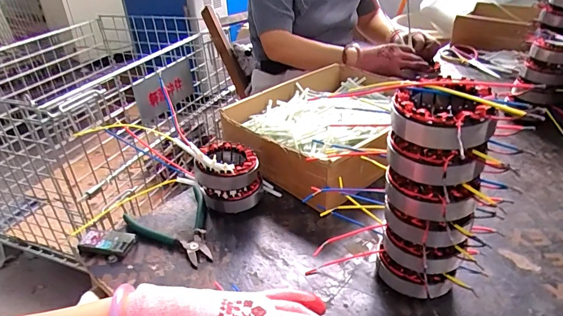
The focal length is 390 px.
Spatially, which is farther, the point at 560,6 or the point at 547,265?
the point at 560,6

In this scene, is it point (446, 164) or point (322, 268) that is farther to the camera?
point (322, 268)

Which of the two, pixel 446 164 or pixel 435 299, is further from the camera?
pixel 435 299

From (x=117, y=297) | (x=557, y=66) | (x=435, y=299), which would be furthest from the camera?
(x=557, y=66)

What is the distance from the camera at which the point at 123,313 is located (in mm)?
315

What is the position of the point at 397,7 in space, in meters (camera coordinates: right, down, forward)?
(0.530, -0.688, 1.788)

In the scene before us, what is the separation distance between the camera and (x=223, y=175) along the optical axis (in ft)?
1.684

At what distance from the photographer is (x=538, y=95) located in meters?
0.740

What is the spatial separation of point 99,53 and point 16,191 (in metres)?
0.923

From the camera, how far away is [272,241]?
517 mm

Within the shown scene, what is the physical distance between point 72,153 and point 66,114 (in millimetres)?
154

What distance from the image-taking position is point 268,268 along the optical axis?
1.571 ft

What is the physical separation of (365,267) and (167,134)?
923mm

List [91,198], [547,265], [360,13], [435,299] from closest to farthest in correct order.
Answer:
[435,299], [547,265], [91,198], [360,13]

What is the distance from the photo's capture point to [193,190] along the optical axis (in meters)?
0.598

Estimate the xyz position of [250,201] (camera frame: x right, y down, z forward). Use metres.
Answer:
(-0.044, 0.061, 0.554)

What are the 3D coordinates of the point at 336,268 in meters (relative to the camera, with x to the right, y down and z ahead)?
(0.066, 0.134, 0.474)

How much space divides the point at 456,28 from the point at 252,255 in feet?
3.147

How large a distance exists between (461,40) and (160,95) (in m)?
0.891

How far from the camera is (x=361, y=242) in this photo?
51.3 cm

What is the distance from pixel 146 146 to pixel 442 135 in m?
0.966

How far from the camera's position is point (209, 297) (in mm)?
341

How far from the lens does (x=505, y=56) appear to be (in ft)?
3.372
